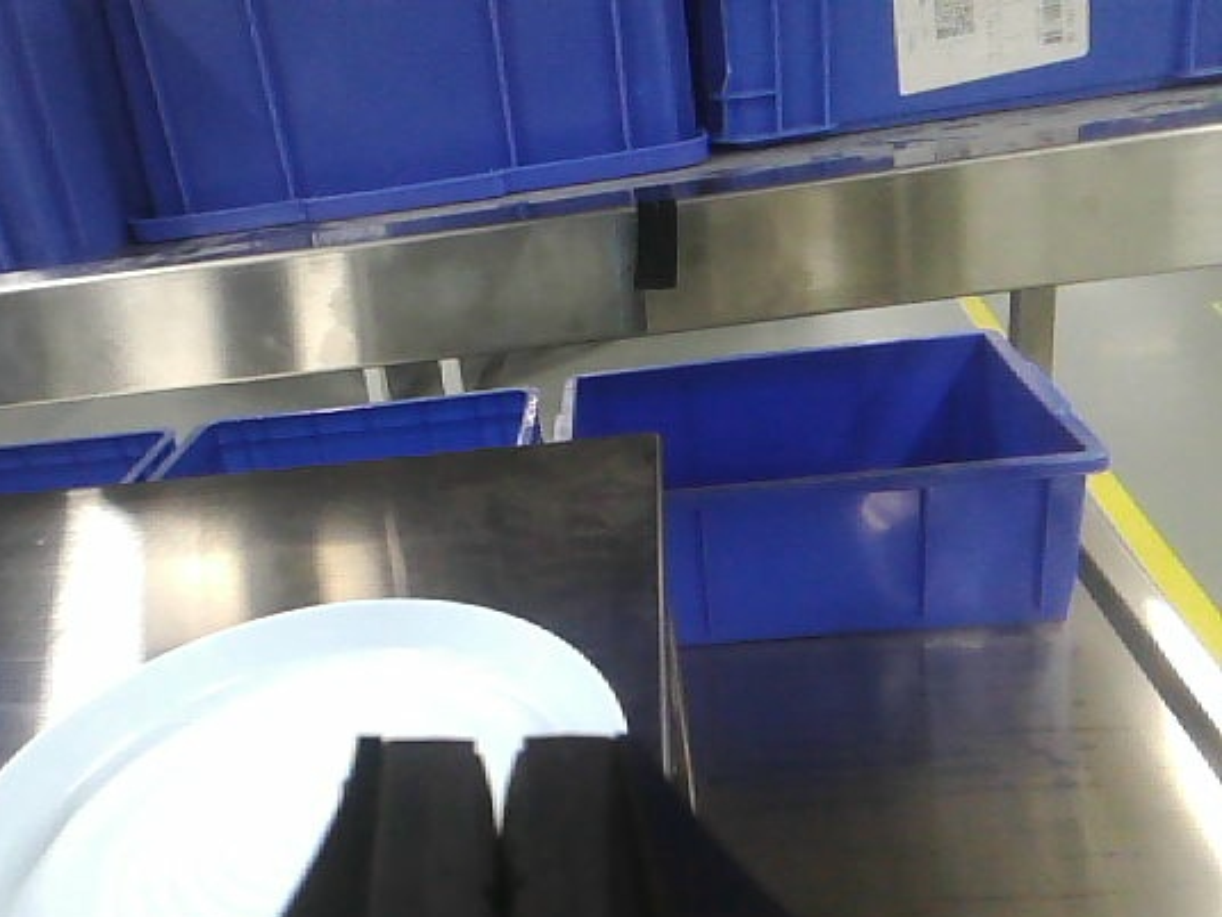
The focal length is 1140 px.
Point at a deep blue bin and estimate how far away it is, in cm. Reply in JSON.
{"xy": [479, 420], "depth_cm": 124.2}
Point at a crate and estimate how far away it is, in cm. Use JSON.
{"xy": [281, 112], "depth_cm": 68.5}
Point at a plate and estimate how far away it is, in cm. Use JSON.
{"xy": [115, 879], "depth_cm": 31.4}
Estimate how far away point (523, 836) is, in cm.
9.7
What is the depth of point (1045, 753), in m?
0.903
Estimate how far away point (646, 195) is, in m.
0.510
